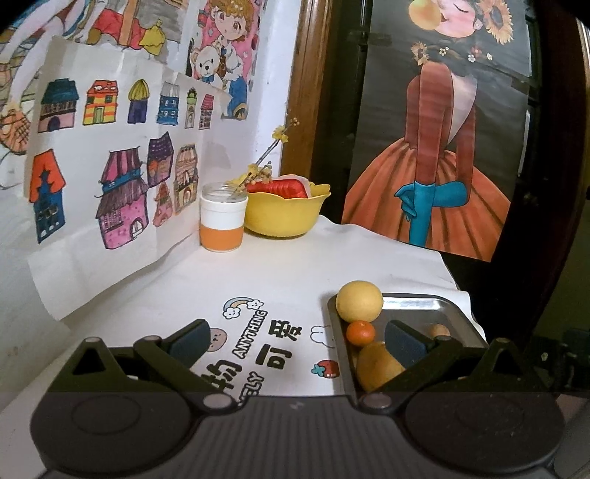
Horizontally in the camera view, the space between the white-and-orange cup and the yellow lemon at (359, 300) lies on which side of the yellow lemon, right or left? Return JSON. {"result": "left"}
If the image is cropped to the columns between its right edge and the white-and-orange cup's center, is the yellow lemon's center inside the crop? Return JSON. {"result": "yes"}
